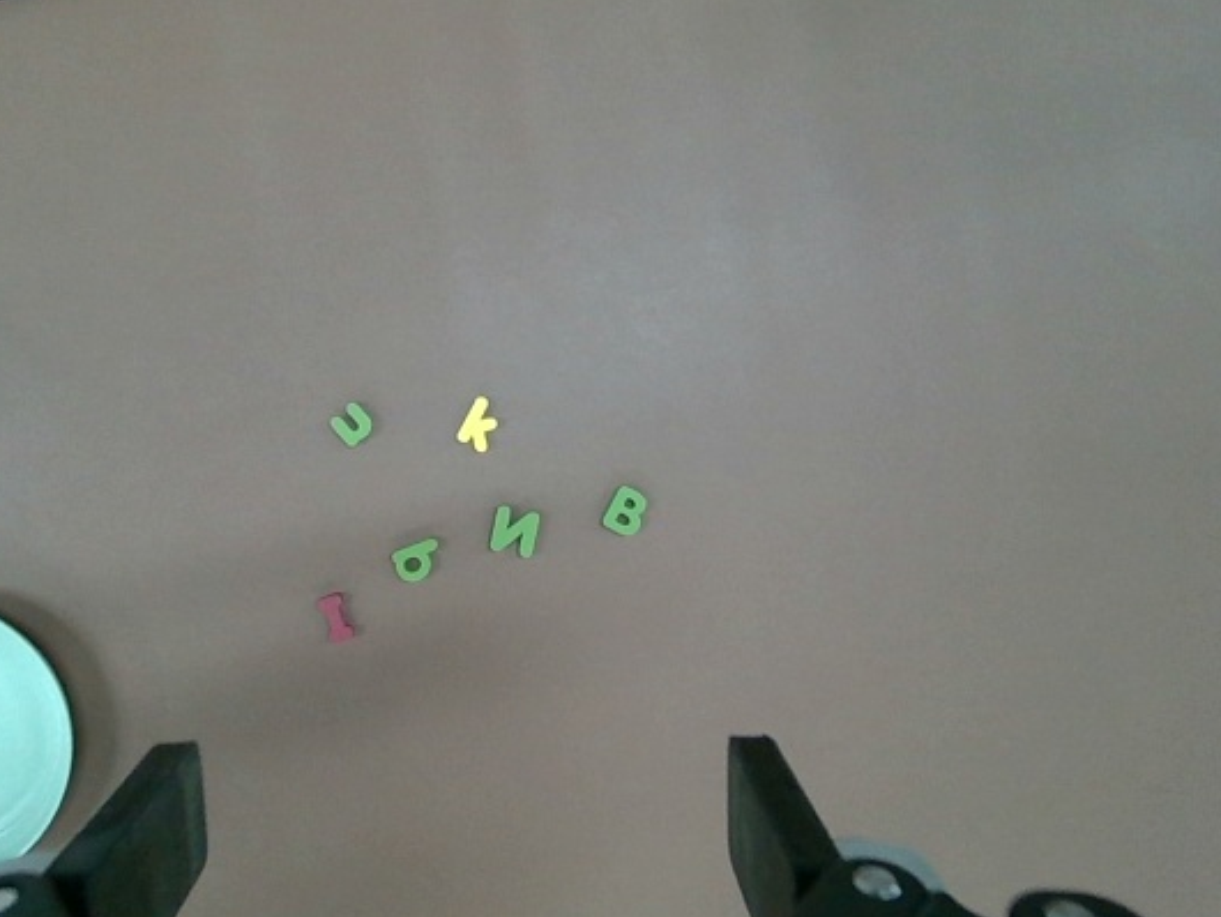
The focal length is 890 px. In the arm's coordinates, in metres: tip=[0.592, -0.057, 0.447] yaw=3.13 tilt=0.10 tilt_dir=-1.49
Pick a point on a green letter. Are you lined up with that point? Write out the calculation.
Green letter: at (528, 526)
Spot straight below the gripper: (510, 504)
Error right in the picture: about 0.012 m
Error up in the picture: about -0.015 m
Picture right, in the arm's axes = (cos(yaw), sin(yaw)) = (cos(3.13), sin(3.13)) = (-1.000, 0.012)
Picture up, in the arm's axes = (-sin(yaw), cos(yaw)) = (-0.012, -1.000)
Move = error right * picture right + error up * picture up = 0.012 * (-1.000, 0.012) + (-0.015) * (-0.012, -1.000) = (-0.012, 0.015) m
Goal = tip + move = (0.592, -0.057) + (-0.012, 0.015) = (0.580, -0.042) m
Distance to move = sqrt((-0.012)^2 + 0.015^2) = 0.019 m
Lined up (within 0.02 m)? 0.019 < 0.02, so yes
